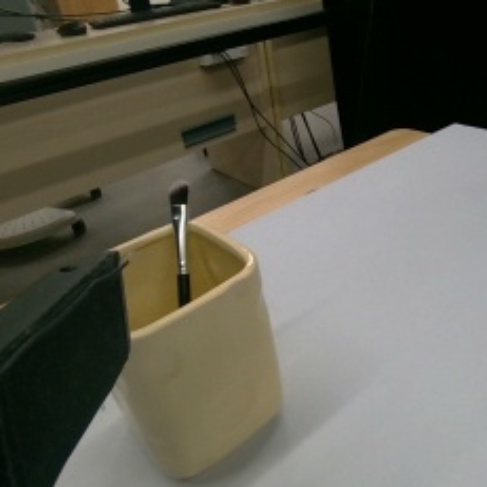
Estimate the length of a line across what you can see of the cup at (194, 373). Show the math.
Actual size: about 13.5 cm
Edge pixels: (167, 226), (212, 464)
Size in the image = sqrt((212 - 167)^2 + (464 - 226)^2) = 242 px
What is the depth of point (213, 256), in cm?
26.3
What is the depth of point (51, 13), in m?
1.635
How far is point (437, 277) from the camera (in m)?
0.373
